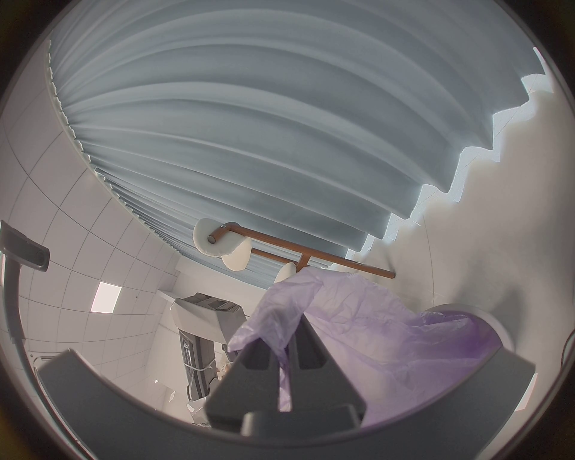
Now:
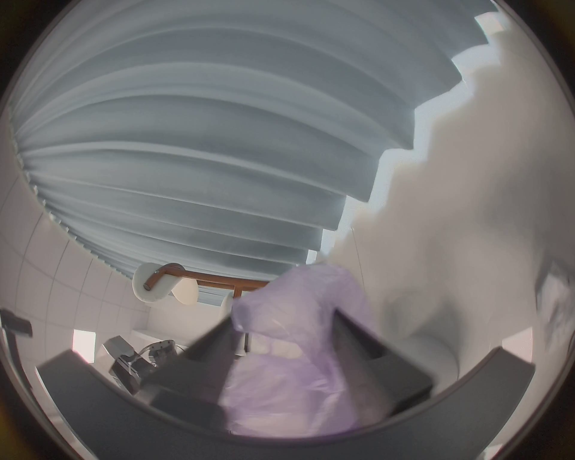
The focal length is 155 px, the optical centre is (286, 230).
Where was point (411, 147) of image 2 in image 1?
[490, 147]
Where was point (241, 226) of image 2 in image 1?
[312, 197]
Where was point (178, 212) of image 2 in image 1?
[248, 173]
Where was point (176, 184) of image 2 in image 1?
[259, 140]
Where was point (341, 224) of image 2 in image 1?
[413, 213]
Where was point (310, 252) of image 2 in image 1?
[369, 238]
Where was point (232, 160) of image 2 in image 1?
[336, 122]
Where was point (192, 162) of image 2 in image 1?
[280, 121]
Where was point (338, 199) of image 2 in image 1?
[415, 187]
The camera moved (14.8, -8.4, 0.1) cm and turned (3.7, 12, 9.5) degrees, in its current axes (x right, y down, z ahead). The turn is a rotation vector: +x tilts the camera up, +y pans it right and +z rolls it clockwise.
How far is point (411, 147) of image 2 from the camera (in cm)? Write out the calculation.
In image 1: (490, 147)
Lens distortion: too large to triangulate
Depth by eye ~ 31.8 cm
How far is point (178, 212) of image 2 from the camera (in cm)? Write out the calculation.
In image 1: (248, 173)
Lens distortion: too large to triangulate
Depth by eye ~ 60.2 cm
